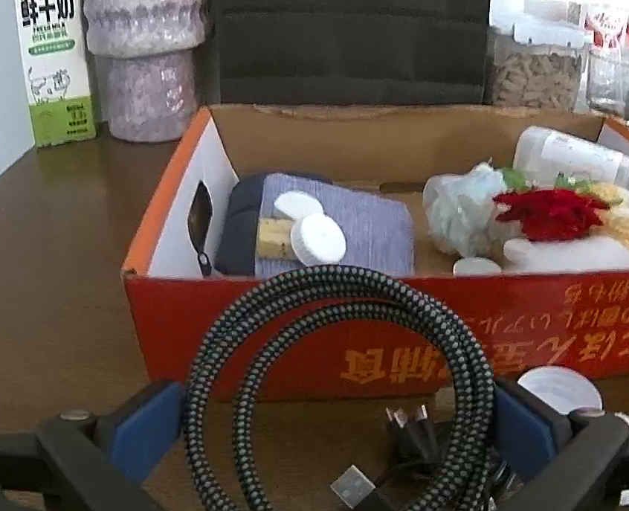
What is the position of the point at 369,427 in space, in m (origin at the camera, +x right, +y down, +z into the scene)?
(0.024, 0.076, 0.237)

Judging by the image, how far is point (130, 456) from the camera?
0.341 ft

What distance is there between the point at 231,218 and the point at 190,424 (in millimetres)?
232

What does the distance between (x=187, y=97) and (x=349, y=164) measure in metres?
0.216

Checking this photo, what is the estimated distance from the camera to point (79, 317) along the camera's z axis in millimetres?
304

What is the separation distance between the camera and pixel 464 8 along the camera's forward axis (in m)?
0.466

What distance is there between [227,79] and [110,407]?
0.360 meters

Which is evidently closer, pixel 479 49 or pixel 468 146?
pixel 468 146

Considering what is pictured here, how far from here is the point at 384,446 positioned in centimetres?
22.7

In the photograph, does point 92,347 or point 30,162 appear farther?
point 30,162

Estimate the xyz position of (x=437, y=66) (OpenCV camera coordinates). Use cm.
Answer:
(11.6, -18.0, 49.9)

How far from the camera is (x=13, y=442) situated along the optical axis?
84 millimetres

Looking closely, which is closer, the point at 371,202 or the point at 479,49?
the point at 371,202

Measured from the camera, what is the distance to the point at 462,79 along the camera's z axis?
50.3cm

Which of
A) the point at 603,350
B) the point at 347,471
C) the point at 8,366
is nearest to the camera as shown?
the point at 347,471

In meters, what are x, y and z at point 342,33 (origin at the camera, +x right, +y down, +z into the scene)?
(0.025, -0.208, 0.490)

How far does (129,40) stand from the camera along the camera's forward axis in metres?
0.474

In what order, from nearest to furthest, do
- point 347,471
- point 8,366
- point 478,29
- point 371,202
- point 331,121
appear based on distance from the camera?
1. point 347,471
2. point 8,366
3. point 371,202
4. point 331,121
5. point 478,29

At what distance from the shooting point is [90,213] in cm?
41.9

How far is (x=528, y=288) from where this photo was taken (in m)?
0.213

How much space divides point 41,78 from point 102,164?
13.4cm

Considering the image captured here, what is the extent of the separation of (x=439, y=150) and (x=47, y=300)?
1.001ft

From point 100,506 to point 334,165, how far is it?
0.378 m
